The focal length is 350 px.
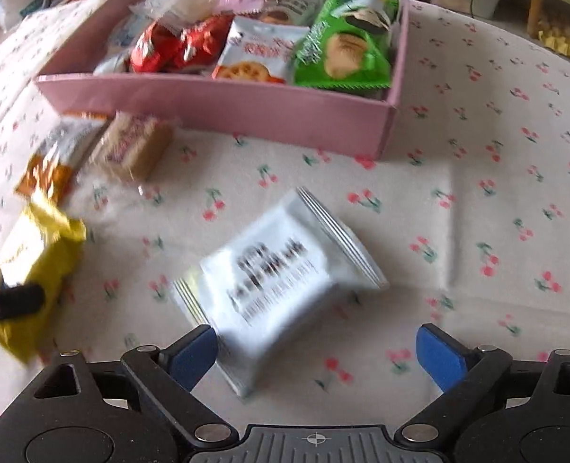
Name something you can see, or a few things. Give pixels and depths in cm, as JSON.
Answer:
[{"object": "white packet", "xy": [281, 284], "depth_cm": 15.1}]

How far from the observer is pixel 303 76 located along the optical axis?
19.5 centimetres

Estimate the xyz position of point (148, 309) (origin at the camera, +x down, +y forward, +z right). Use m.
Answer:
(0.039, 0.167, -0.070)

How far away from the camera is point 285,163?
199 mm

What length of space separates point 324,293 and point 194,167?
11.0 centimetres

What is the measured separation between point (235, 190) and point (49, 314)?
132mm

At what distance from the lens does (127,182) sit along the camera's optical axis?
0.634ft

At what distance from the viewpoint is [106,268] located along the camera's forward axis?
0.585 feet

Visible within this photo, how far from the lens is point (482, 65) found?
23.3cm

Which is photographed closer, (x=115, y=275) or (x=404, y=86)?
(x=115, y=275)

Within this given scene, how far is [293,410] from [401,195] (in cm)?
12.4

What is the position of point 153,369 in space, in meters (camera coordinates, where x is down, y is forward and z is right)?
(0.034, 0.079, -0.034)

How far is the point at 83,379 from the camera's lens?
69 mm

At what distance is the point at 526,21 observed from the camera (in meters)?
0.769

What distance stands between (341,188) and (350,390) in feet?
0.342

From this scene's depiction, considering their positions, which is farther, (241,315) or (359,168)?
(359,168)

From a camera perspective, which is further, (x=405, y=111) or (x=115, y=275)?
(x=405, y=111)

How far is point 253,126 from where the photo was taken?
0.197 meters
